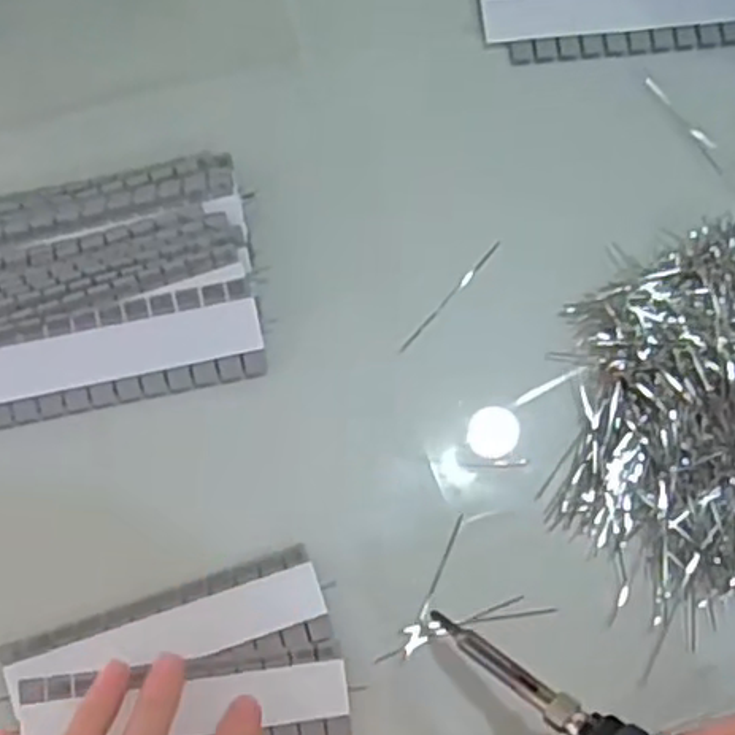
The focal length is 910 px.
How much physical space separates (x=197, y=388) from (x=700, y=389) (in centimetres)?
20.8

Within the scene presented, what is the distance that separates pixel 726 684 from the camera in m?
0.357

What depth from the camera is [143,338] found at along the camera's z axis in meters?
0.375

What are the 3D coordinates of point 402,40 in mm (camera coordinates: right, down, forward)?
(15, -143, 424)

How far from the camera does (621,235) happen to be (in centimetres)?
40.2

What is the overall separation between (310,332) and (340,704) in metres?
0.151

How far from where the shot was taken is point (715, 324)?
15.28 inches

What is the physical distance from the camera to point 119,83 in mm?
414

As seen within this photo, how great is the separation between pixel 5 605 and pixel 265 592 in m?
0.105

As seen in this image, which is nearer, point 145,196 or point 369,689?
point 369,689

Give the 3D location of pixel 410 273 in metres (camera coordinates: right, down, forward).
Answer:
(0.018, -0.039, 0.396)

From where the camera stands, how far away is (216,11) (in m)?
0.425

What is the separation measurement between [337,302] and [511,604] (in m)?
0.144

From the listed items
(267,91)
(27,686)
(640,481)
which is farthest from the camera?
(267,91)

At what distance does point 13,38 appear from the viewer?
417 mm

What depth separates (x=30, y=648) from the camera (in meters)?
0.346

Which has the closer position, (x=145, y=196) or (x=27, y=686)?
(x=27, y=686)

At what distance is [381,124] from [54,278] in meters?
0.154

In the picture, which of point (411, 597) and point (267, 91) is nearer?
point (411, 597)

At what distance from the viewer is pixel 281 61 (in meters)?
0.419

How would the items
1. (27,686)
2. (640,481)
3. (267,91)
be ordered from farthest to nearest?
(267,91) > (640,481) > (27,686)

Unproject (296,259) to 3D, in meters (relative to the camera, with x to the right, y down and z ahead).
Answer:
(-0.030, -0.044, 0.389)

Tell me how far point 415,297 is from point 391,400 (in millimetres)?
46
